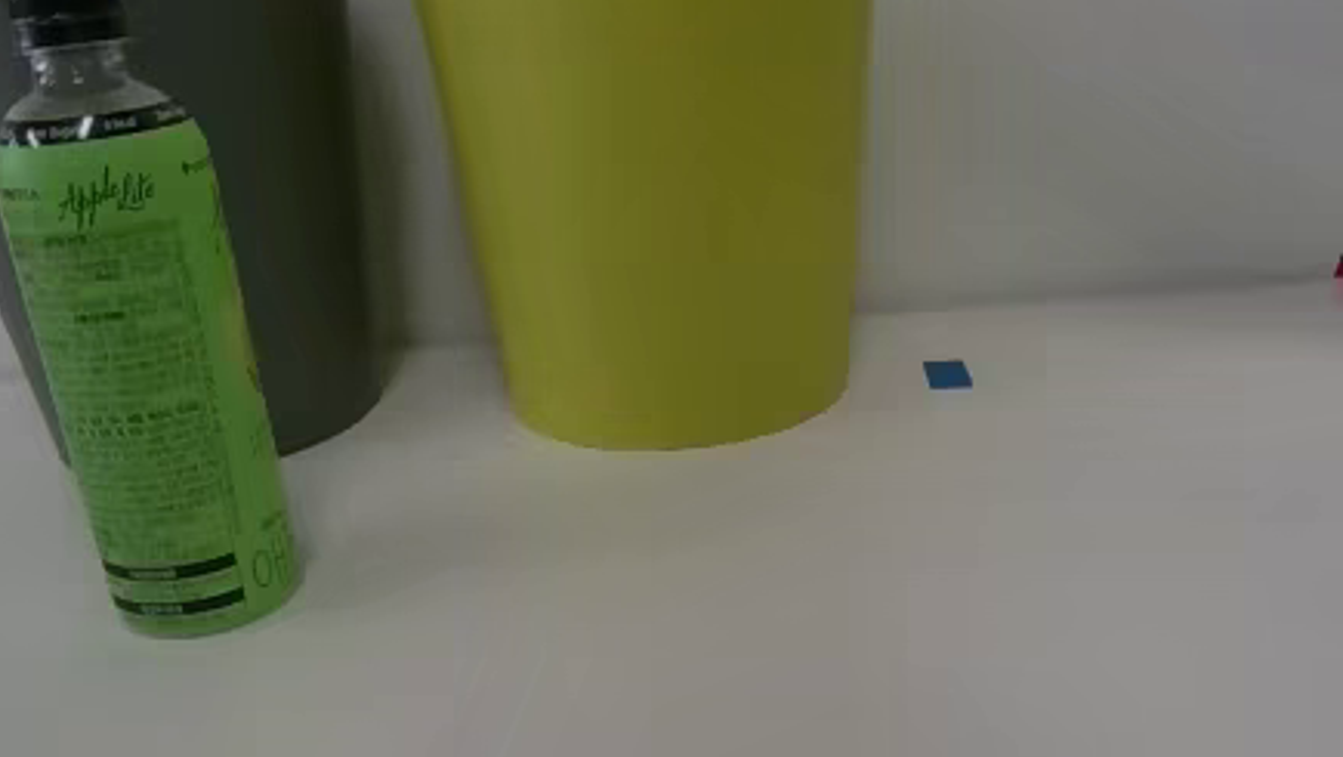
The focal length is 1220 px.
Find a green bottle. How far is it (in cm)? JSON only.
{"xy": [146, 344], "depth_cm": 35.9}
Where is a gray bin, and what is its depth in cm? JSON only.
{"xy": [310, 137], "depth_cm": 51.3}
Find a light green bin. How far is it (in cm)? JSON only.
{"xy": [659, 137], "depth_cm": 45.0}
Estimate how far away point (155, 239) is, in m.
0.352
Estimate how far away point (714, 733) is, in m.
0.326
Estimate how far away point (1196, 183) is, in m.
0.622
